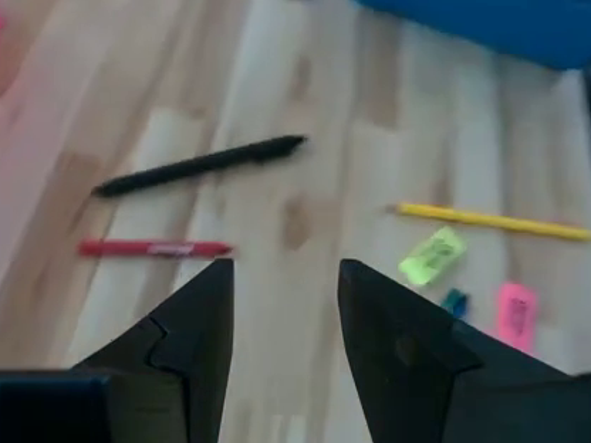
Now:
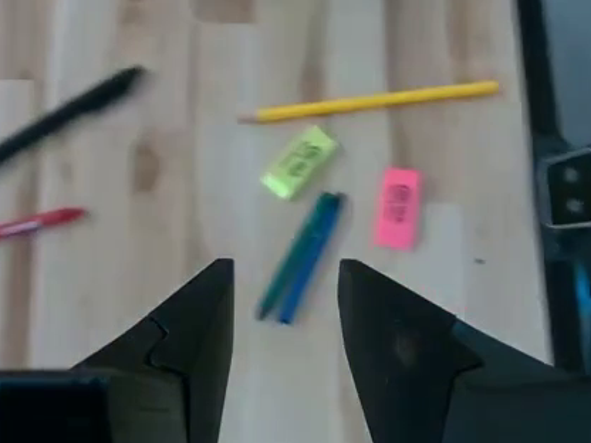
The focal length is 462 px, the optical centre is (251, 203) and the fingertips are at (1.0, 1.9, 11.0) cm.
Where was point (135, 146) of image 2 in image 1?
[287, 205]
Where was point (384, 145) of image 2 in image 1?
[502, 261]
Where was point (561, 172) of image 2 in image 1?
out of view
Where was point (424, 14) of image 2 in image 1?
[529, 164]
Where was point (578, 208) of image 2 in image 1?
out of view
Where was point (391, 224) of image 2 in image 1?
[512, 333]
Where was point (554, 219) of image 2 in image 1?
out of view
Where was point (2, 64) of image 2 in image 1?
[179, 99]
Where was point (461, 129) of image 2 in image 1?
[562, 265]
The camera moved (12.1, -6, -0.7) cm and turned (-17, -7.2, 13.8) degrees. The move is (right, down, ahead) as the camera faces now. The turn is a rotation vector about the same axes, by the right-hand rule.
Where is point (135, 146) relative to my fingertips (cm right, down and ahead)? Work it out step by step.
Match in image 1: (287, 205)
Lens distortion: small
Without the rotation = (287, 205) rotated by (17, 7.2, -13.8) degrees = (331, 47)
Parallax in x = 331 - 135 = 196 px
Pixels from centre = 331 - 251 = 80 px
Depth = (focal length * move right - pixels from centre * move ahead) / parallax = (462 * 12.1 - 80 * (-0.7)) / 196 = (5590.2 - (-56)) / 196 = 5646.2 / 196 = 28.8 cm
Right of the camera = (x - centre x) * depth / focal length = (135 - 251) * 28.8 / 462 = -7.2 cm
Down from the camera = (y - centre y) * depth / focal length = (146 - 203) * 28.8 / 462 = -3.6 cm
Offset = (right, down, depth) - fingertips = (-7.2, -3.6, 28.8) - (1.0, 1.9, 11.0) = (-8.2, -5.5, 17.8) cm
Between the fingers? no
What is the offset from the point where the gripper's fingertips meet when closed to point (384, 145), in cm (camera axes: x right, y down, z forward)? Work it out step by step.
Match in image 1: (502, 261)
Lens distortion: small
Without the rotation = (502, 261) rotated by (17, 7.2, -13.8) degrees = (582, 46)
Parallax in x = 582 - 384 = 198 px
Pixels from centre = 582 - 251 = 331 px
Depth = (focal length * move right - pixels from centre * move ahead) / parallax = (462 * 12.1 - 331 * (-0.7)) / 198 = (5590.2 - (-231.7)) / 198 = 5821.9 / 198 = 29.4 cm
Right of the camera = (x - centre x) * depth / focal length = (384 - 251) * 29.4 / 462 = 8.5 cm
Down from the camera = (y - centre y) * depth / focal length = (145 - 203) * 29.4 / 462 = -3.7 cm
Offset = (right, down, depth) - fingertips = (8.5, -3.7, 29.4) - (1.0, 1.9, 11.0) = (7.5, -5.6, 18.4) cm
Between the fingers? no
